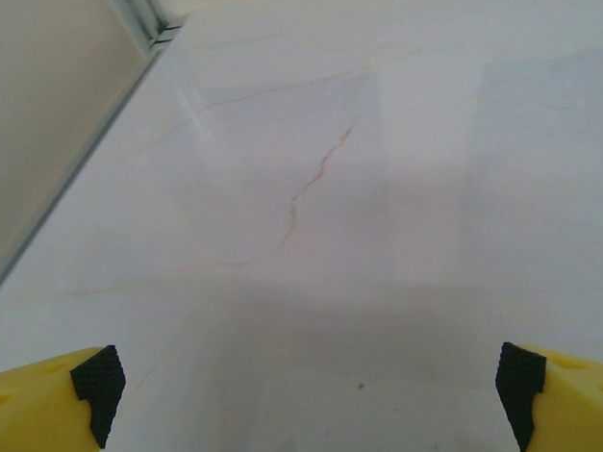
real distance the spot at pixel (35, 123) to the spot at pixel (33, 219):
9.9 centimeters
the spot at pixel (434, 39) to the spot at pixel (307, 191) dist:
16.8 centimeters
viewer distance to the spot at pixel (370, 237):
19.4 centimeters
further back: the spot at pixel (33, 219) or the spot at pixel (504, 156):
the spot at pixel (33, 219)
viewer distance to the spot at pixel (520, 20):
27.4 centimeters
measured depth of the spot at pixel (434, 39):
28.5 centimeters
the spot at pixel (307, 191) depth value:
22.3 centimeters
